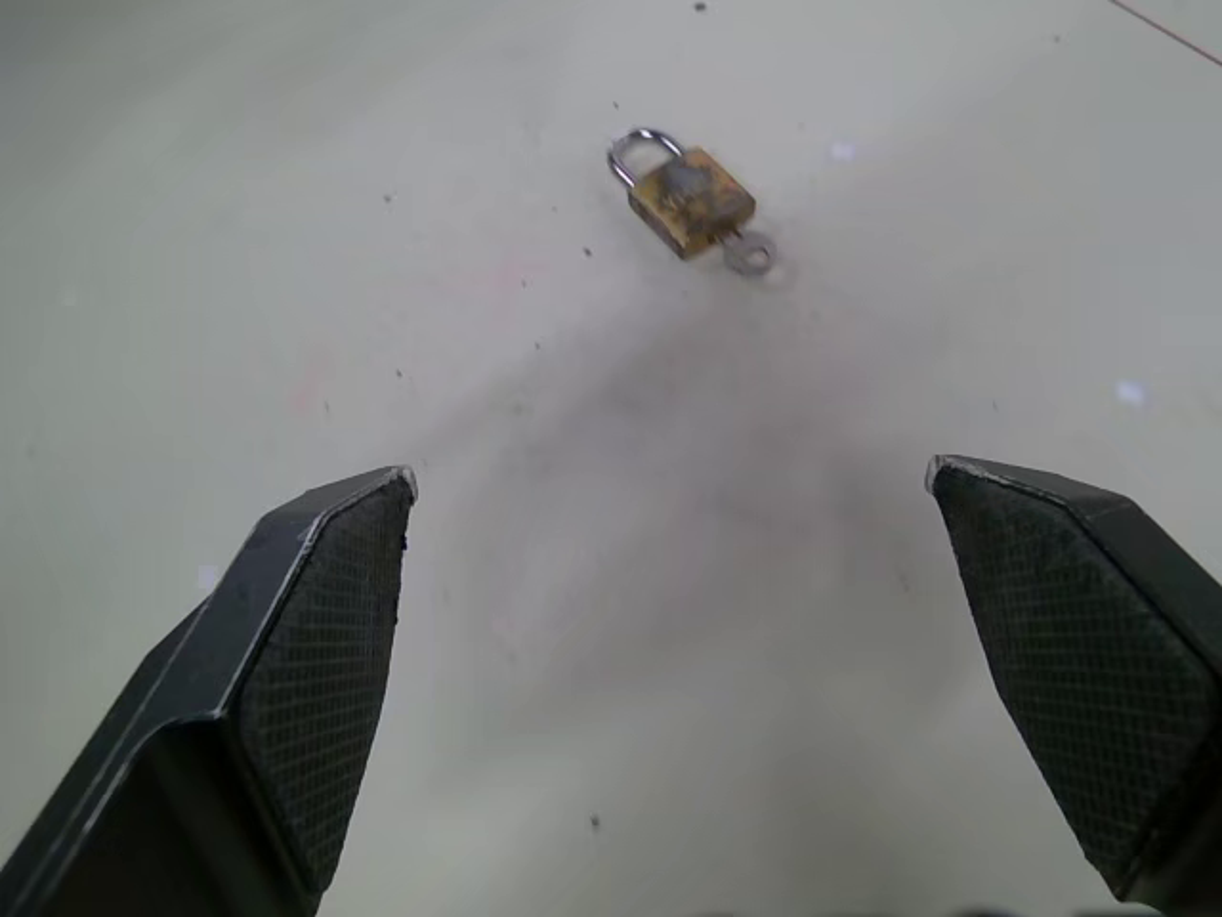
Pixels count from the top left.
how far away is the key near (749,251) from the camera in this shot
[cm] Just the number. 18.0
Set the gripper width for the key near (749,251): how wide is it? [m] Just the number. 0.014
